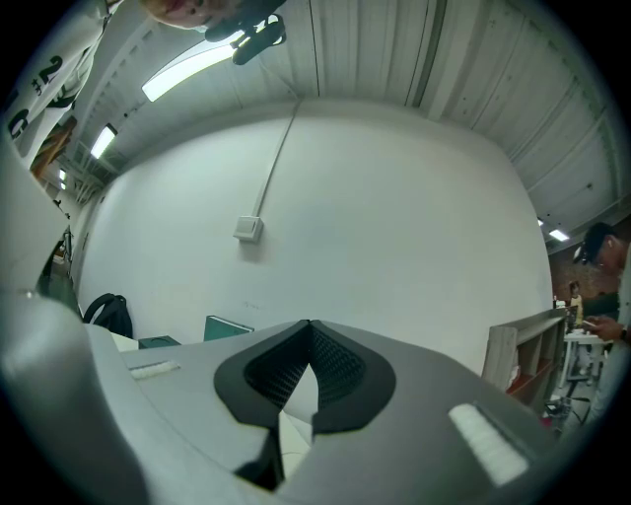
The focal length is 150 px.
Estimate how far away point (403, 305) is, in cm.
41.8
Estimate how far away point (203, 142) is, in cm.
82.2
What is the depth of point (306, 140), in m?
0.68
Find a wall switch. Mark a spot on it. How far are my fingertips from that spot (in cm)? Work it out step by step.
Where the fingertips would meet: pixel (304, 319), depth ≈ 10.7 cm
Wall switch: pixel (248, 229), depth ≈ 49.5 cm
Forward = object depth − fingertip depth = 49.5 − 10.7 = 38.8 cm
Right of the fingertips ≈ -21.9 cm
Down from the fingertips ≈ -12.2 cm
Total distance = √(forward² + right² + down²) = √(38.8² + (-21.9)² + (-12.2)²) = 46.2 cm
